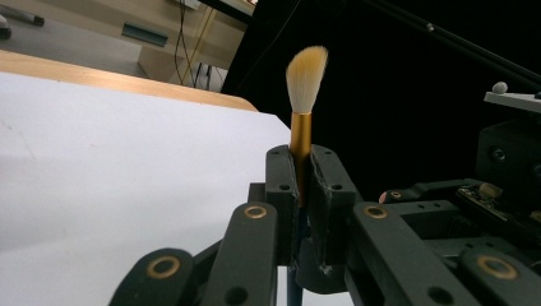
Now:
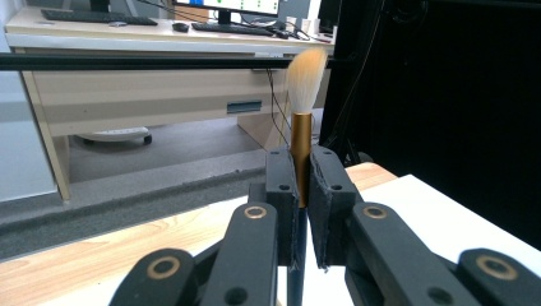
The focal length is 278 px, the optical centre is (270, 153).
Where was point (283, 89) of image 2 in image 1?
[195, 35]
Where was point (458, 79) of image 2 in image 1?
[350, 74]
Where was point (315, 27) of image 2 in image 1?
out of view
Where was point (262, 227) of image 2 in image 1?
on the gripper
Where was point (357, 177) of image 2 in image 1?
[225, 104]
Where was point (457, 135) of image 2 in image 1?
[336, 124]
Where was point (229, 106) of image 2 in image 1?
[125, 26]
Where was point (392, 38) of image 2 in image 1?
[309, 20]
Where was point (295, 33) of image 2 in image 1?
out of view
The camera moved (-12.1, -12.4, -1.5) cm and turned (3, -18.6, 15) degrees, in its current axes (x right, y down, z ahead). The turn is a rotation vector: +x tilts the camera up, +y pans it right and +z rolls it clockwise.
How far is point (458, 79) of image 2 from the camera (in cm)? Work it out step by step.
In image 1: (350, 74)
Lens distortion: small
Without the rotation = (350, 74) rotated by (-3, 18.6, -15) degrees = (432, 46)
Shift in y = 46 - 79 = -33 px
Pixels from centre = 46 - 153 = -107 px
Depth = (focal length * move down - pixels from centre * move ahead) / shift = (278 * (-12.4) - (-107) * (-1.5)) / (-33) = (-3447.2 - 160.5) / (-33) = -3607.7 / (-33) = 109.3 cm
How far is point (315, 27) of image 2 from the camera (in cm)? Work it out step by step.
In image 1: out of view, so can't triangulate
Depth by eye ~ 208.6 cm
